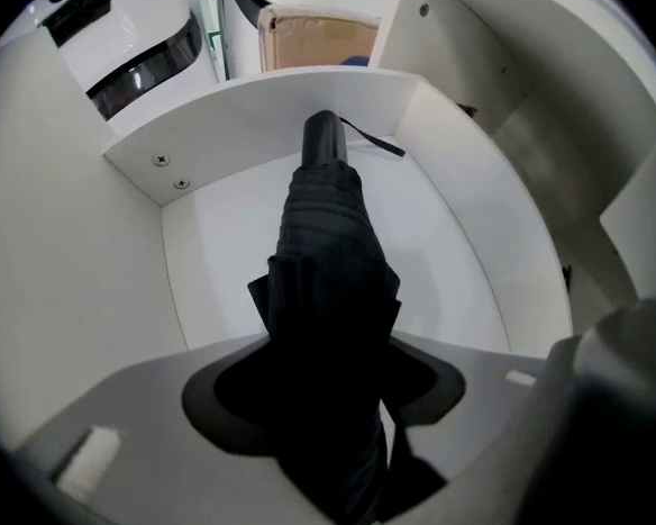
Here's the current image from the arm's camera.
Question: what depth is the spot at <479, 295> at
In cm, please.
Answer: 15.7 cm.

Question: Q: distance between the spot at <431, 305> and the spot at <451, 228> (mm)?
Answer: 93 mm.

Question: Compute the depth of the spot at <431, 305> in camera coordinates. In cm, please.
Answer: 15.0 cm.

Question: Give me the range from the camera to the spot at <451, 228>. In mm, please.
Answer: 170 mm.

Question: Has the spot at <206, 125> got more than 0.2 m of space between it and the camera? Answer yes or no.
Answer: No.

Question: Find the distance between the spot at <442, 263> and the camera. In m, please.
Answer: 0.160 m.

